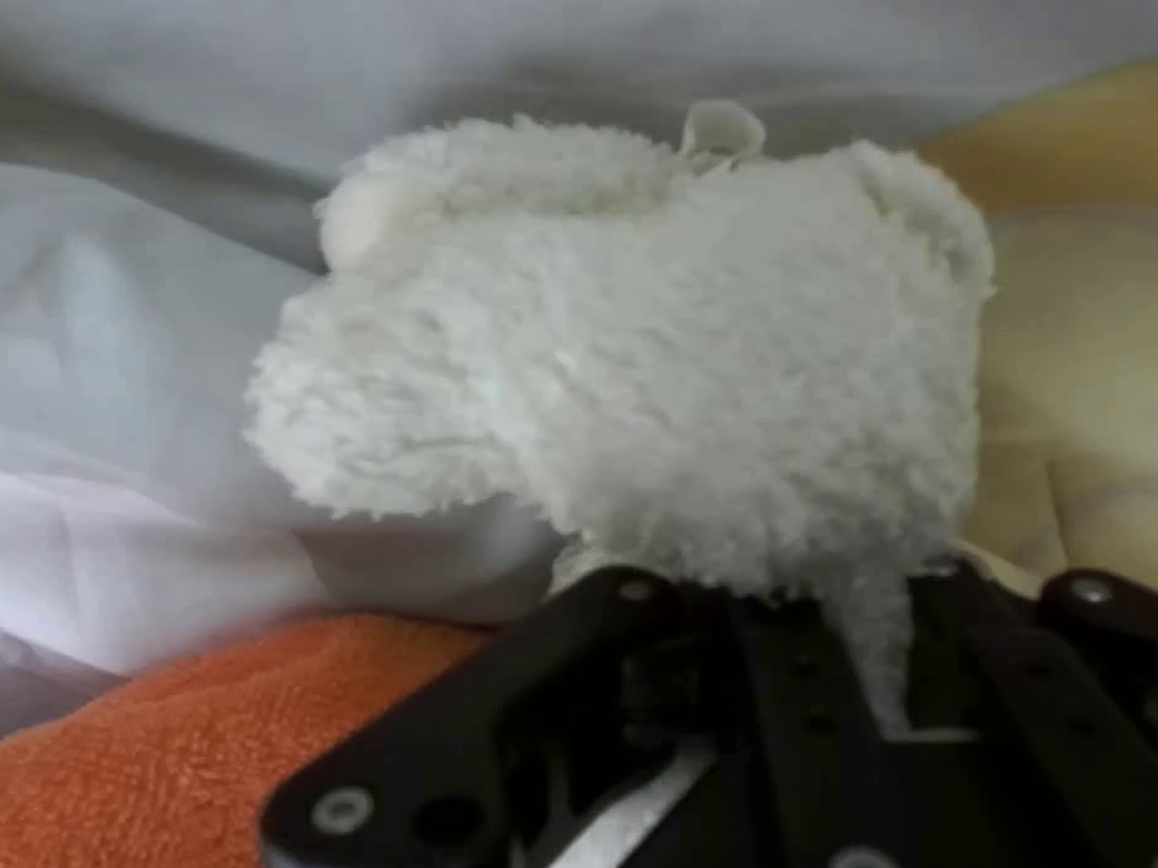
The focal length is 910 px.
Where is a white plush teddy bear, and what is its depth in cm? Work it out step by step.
Location: (629, 332)
Endpoints: (323, 217), (974, 470)
Size in pixels = √((974 - 323)² + (470 - 217)²) = 698 px
Physical size ≈ 10.2 cm
Depth = focal length × physical size / size in pixels = 910 × 10.2 / 698 = 13.3 cm
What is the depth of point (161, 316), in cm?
14.4
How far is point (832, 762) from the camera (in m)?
0.081
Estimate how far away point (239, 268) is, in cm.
15.4
